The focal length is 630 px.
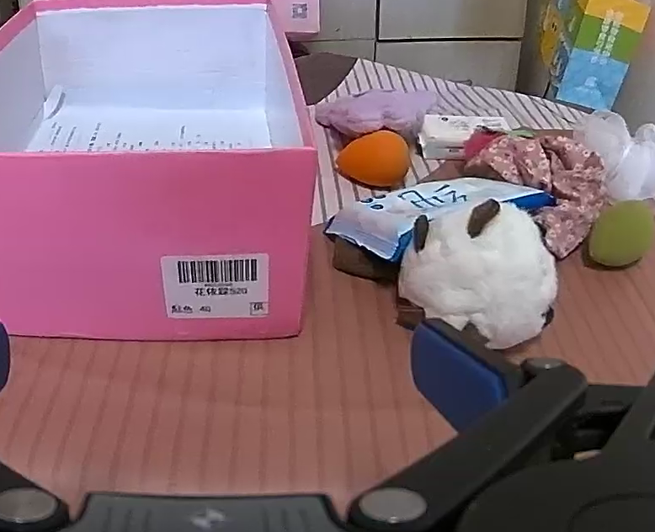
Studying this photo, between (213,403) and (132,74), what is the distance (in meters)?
0.33

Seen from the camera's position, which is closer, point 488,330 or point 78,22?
point 488,330

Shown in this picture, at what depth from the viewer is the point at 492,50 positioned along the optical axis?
128.9 cm

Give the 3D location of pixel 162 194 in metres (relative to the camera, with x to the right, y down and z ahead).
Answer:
(-0.070, -0.030, 0.259)

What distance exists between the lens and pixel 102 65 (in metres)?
0.49

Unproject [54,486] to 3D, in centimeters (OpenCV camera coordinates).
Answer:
(-11.0, 9.7, 23.6)

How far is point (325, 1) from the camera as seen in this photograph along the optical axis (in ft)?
3.75

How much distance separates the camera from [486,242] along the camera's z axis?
11.69 inches

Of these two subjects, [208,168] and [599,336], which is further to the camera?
[599,336]

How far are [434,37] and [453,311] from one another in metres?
1.07

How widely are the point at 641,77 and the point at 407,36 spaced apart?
514mm

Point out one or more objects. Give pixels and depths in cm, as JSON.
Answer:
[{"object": "pink box", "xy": [105, 231], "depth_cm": 26.7}]

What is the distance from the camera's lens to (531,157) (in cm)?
40.5

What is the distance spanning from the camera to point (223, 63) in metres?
0.51

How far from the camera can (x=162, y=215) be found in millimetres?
266

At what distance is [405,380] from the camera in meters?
0.31

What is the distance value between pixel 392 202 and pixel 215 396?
170mm
